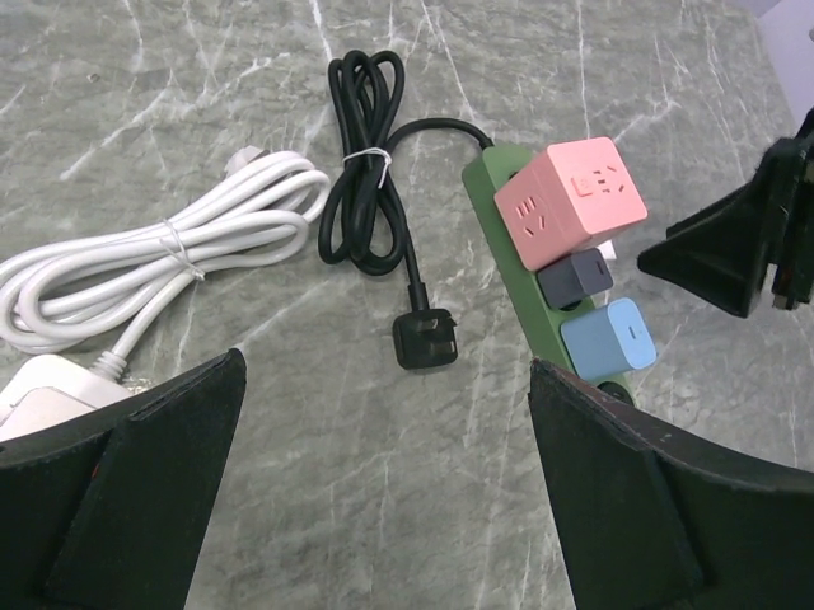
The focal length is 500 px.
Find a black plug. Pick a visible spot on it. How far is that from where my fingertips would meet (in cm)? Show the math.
Where the fingertips would meet: at (385, 367), depth ≈ 14.9 cm
Black plug: at (425, 331), depth ≈ 29.9 cm
Forward = object depth − fingertip depth = 29.9 − 14.9 = 15.0 cm
Right of the fingertips ≈ 1.8 cm
Down from the fingertips ≈ -0.4 cm
Total distance = √(forward² + right² + down²) = √(15.0² + 1.8² + (-0.4)²) = 15.1 cm
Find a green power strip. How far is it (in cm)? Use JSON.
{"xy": [501, 162], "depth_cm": 35.7}
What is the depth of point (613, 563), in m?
0.089
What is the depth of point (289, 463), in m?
0.266
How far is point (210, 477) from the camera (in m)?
0.125
